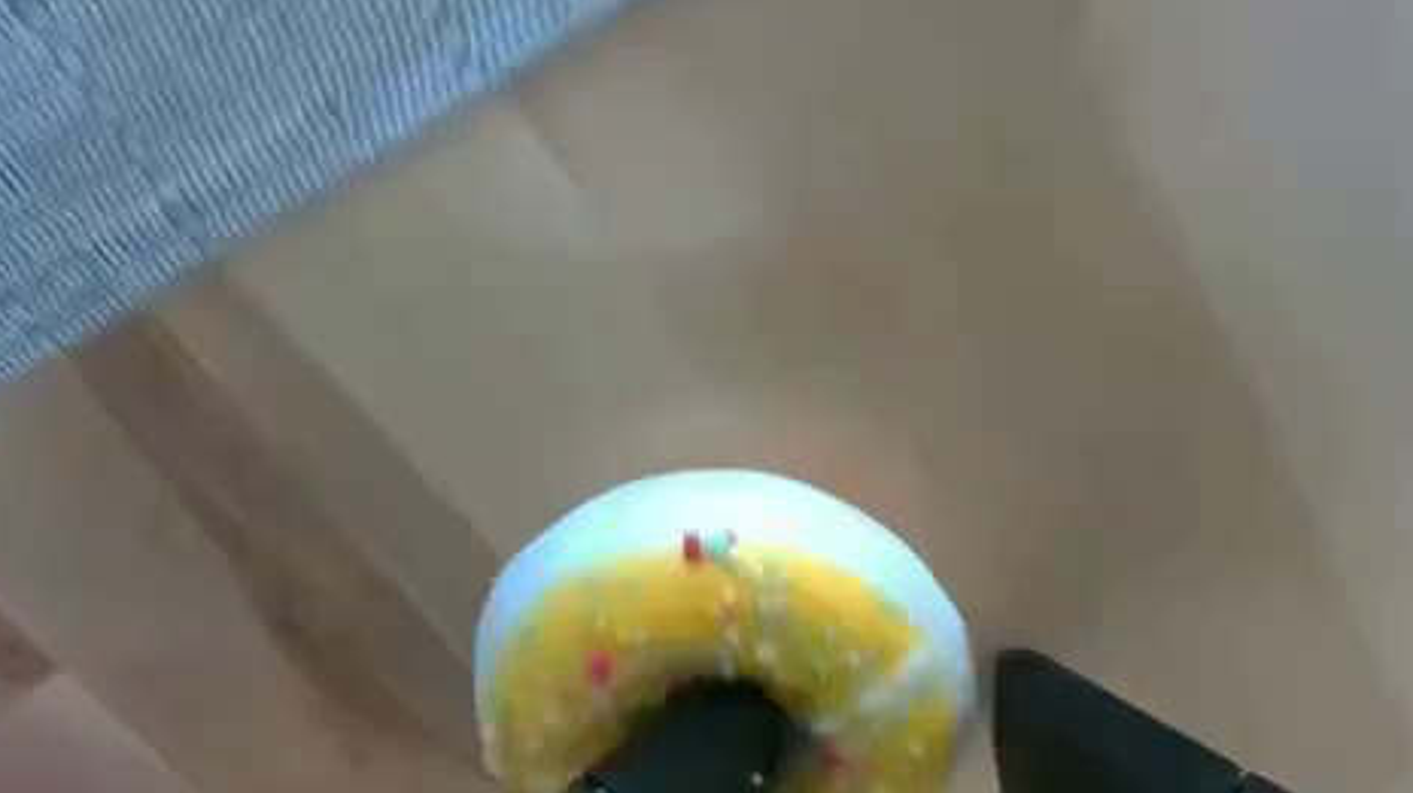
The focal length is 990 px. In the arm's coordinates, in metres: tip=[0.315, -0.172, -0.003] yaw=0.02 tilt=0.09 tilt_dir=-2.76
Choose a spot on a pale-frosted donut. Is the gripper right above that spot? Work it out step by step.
Pale-frosted donut: at (712, 572)
Going straight down, the gripper lands at: (907, 709)
Error right in the picture ≈ -0.019 m
Error up in the picture ≈ 0.020 m
Picture right, in the arm's axes = (cos(yaw), sin(yaw)) = (cos(0.02), sin(0.02)) = (1.000, 0.020)
Picture up, in the arm's axes = (-sin(yaw), cos(yaw)) = (-0.020, 1.000)
Move = error right · picture right + error up · picture up = -0.019 · (1.000, 0.020) + 0.020 · (-0.020, 1.000) = (-0.019, 0.020) m
Goal = tip + move = (0.315, -0.172) + (-0.019, 0.020) = (0.296, -0.152) m
Length of the move = √((-0.019)² + 0.020²) = 0.028 m
Lined up (within 0.02 m)? 0.028 ≥ 0.02, so no
